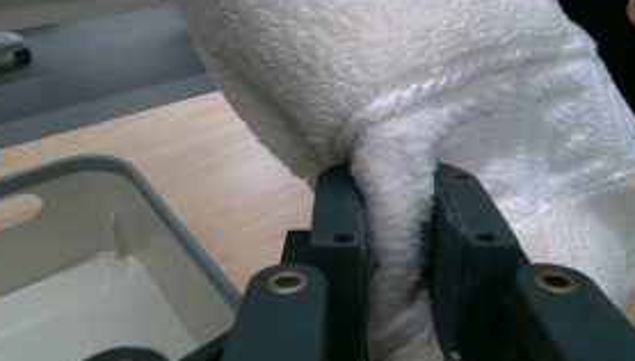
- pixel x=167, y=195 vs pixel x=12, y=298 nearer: pixel x=12, y=298
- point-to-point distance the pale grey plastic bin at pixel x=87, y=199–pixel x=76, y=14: 1213 mm
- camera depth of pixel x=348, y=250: 76 mm
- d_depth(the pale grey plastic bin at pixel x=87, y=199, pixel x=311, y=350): 294 mm
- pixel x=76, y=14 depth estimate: 1361 mm
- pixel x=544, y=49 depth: 131 mm
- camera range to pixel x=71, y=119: 1529 mm
